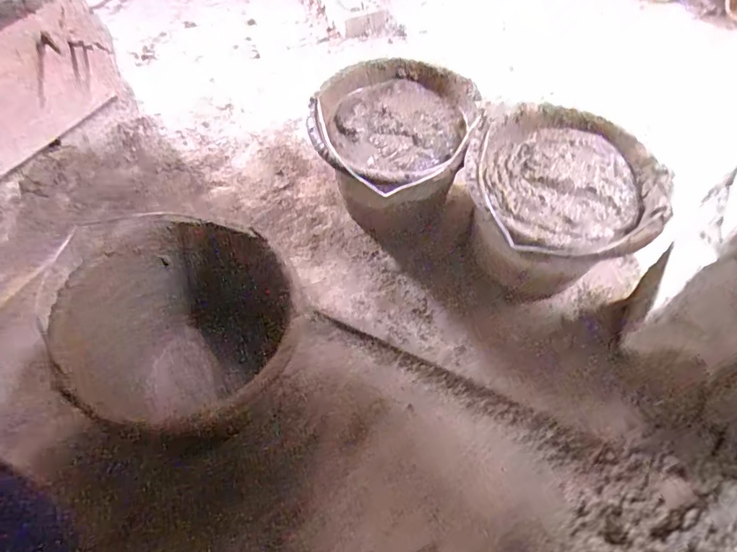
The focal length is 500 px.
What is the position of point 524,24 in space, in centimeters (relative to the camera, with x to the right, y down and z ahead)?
(31.7, -51.2, 102.1)

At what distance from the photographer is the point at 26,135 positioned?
69.7cm

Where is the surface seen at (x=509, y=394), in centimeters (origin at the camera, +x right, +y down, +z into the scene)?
(17.3, 14.4, 61.3)

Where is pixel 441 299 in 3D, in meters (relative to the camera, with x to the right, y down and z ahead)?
(0.098, 0.032, 0.674)

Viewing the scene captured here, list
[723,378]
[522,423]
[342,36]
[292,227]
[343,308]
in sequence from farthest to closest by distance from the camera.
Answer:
[342,36] → [292,227] → [343,308] → [522,423] → [723,378]

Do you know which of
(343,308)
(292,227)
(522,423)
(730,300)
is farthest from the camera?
(292,227)

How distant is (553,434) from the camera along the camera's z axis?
58.6cm

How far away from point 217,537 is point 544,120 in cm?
62.3

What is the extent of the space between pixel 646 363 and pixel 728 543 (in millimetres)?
183

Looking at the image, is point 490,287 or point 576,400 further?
point 490,287

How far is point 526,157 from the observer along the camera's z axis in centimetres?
63.4

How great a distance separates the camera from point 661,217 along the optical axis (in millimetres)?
546

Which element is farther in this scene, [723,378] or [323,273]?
[323,273]

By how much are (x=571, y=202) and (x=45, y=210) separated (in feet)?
2.434

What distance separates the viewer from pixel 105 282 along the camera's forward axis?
1.823 ft

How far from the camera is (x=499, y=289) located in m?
0.678

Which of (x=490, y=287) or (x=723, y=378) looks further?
(x=490, y=287)

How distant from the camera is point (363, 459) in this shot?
22.75 inches

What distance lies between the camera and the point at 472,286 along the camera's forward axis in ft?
2.230

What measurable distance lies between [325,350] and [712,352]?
0.424 m

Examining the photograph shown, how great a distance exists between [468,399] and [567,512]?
0.156 m

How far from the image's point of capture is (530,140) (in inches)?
25.67

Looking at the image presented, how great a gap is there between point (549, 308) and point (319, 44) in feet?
2.194
